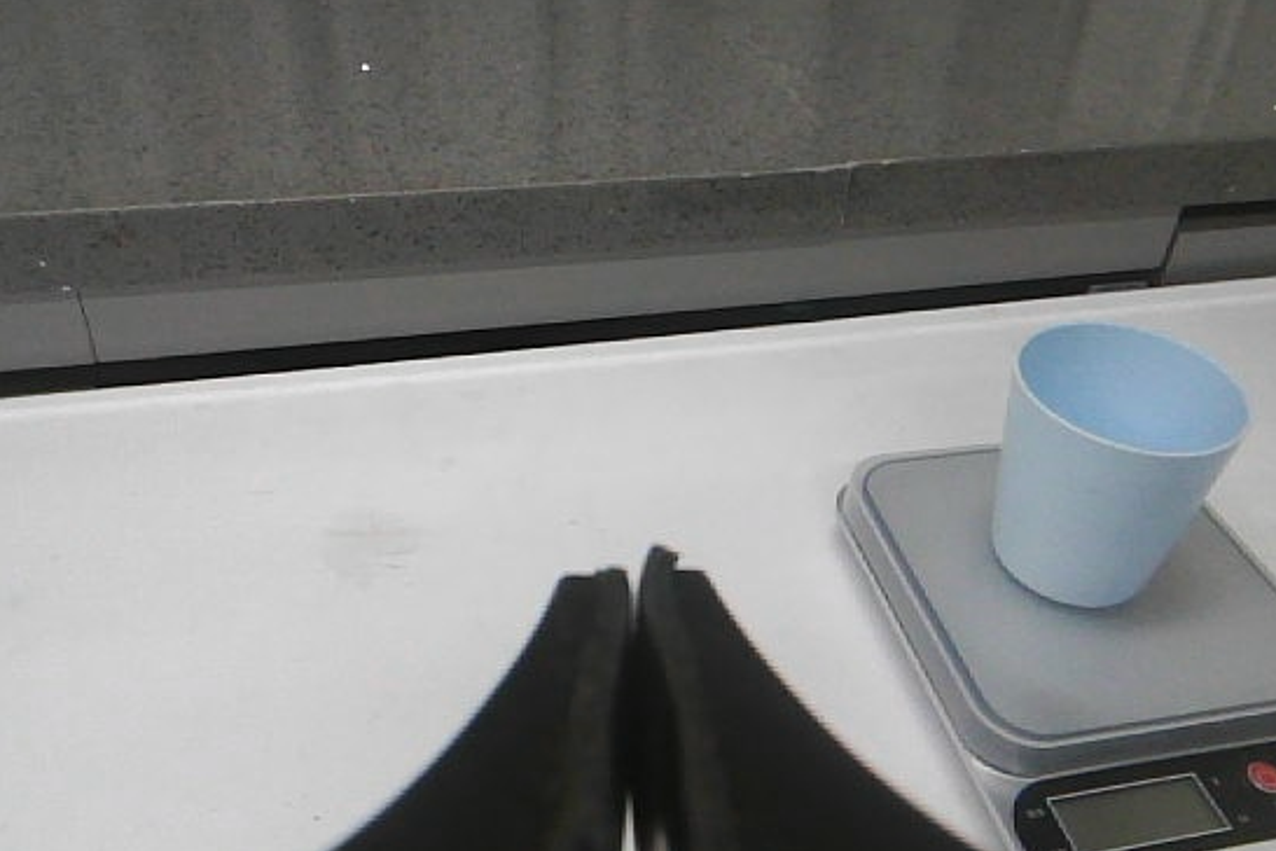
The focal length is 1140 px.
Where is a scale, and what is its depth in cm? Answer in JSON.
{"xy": [1167, 749], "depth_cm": 38.7}
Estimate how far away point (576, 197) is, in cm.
55.1
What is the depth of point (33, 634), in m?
0.44
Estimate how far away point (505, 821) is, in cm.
7.2
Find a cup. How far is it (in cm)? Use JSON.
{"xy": [1139, 398], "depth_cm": 41.2}
